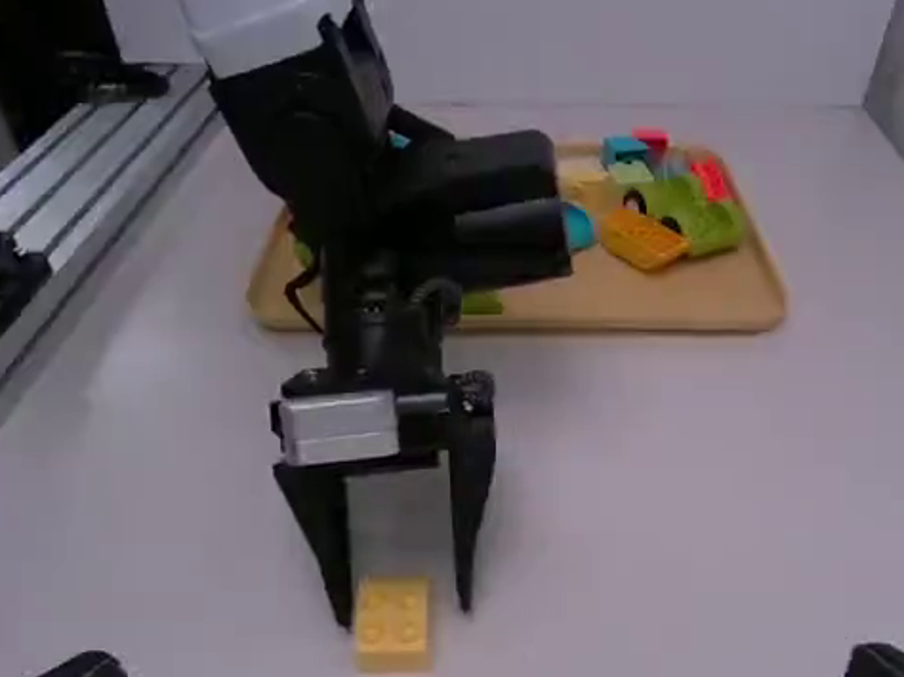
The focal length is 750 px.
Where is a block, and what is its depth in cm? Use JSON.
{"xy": [391, 609], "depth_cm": 33.5}
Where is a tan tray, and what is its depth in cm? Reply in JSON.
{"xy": [731, 292], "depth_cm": 53.7}
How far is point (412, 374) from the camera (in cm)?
28.7
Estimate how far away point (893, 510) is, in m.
0.397
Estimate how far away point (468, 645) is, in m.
0.343
